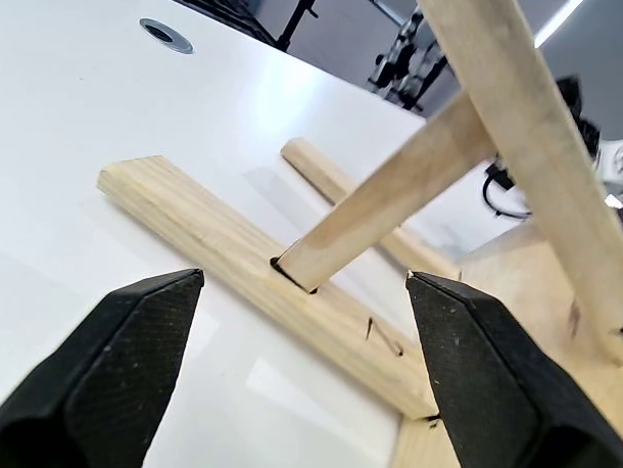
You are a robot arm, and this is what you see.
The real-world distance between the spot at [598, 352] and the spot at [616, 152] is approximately 310 millimeters.
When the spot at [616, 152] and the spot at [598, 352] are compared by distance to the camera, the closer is the spot at [598, 352].
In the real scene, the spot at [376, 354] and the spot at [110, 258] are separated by 149 millimeters, point to point.
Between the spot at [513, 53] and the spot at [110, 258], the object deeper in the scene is the spot at [110, 258].
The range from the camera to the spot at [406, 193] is 151 millimeters.
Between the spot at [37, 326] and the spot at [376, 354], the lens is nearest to the spot at [37, 326].
